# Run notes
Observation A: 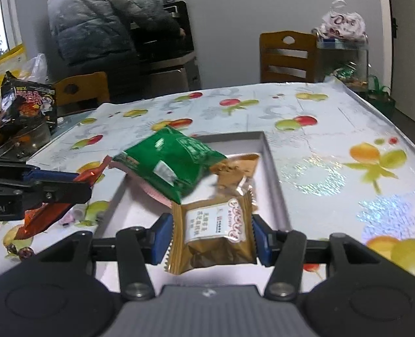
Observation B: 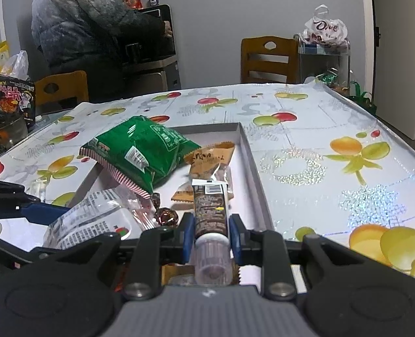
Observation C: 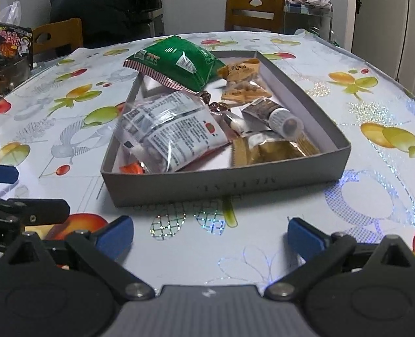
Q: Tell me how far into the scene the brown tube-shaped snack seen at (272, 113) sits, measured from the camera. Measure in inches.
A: 7.7 in
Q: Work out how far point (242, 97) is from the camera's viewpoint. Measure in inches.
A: 11.7 in
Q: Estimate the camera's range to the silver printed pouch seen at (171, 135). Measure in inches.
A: 7.4 in
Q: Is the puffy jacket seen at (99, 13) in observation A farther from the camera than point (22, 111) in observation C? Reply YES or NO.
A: YES
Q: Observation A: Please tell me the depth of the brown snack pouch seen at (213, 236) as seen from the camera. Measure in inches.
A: 5.1 in
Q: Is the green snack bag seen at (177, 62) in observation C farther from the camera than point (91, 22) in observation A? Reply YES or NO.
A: NO
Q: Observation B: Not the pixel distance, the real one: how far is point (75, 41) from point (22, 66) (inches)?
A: 10.0 in
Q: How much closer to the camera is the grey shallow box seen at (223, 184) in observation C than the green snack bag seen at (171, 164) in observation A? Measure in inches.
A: 4.6 in
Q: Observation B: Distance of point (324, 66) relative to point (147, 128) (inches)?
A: 54.0 in
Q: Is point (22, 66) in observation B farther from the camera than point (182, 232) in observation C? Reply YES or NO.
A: YES
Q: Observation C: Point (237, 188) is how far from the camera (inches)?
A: 7.0 in
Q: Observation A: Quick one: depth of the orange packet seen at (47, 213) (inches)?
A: 6.3 in
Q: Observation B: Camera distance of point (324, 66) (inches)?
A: 49.6 in
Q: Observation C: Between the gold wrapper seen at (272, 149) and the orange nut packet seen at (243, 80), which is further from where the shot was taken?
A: the orange nut packet
